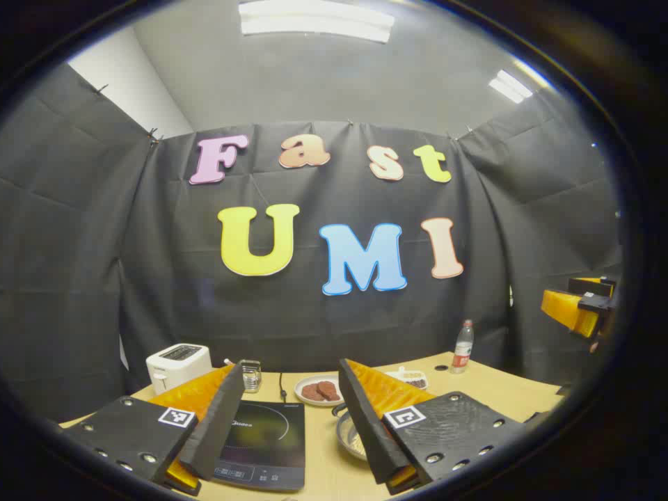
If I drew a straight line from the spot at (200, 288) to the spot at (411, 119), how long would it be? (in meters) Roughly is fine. 2.73m
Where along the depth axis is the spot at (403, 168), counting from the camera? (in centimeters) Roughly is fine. 110cm
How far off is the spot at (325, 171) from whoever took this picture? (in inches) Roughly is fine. 40in
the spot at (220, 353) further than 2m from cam no
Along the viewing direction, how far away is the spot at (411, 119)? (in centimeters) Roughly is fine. 205cm
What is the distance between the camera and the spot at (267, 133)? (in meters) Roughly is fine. 1.02m
